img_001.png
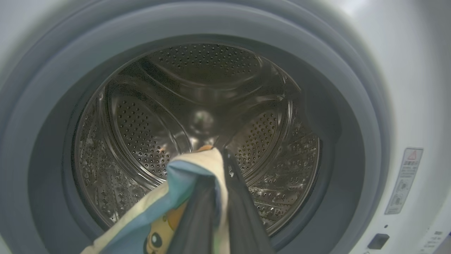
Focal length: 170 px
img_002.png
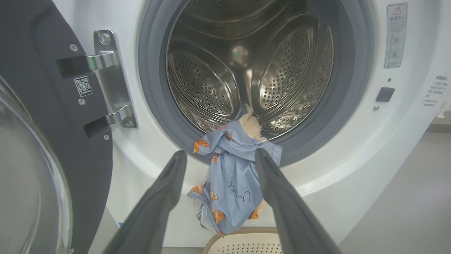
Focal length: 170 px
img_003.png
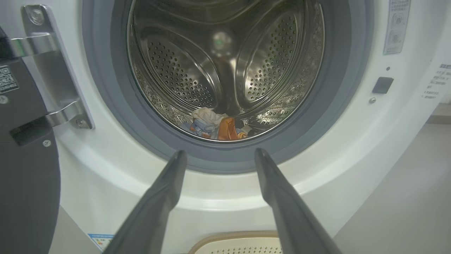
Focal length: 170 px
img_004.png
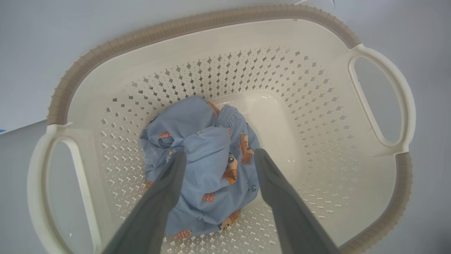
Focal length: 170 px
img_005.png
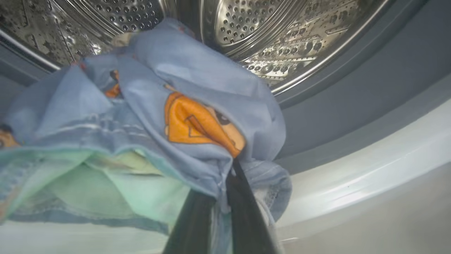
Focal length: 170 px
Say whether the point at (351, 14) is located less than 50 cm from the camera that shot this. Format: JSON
{"estimate": true}
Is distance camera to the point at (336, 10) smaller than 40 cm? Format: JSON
{"estimate": true}
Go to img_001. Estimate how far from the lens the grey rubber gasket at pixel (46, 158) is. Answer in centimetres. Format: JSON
{"estimate_cm": 13.7}
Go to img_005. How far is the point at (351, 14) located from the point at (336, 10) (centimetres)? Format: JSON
{"estimate_cm": 3.5}
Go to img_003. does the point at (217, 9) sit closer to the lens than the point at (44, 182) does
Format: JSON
{"estimate": false}
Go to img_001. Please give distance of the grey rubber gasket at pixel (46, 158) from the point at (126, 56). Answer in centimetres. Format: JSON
{"estimate_cm": 11.8}
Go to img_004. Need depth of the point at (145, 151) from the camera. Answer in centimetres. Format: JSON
{"estimate_cm": 24.2}
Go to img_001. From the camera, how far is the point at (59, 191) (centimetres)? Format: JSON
{"estimate_cm": 17.0}
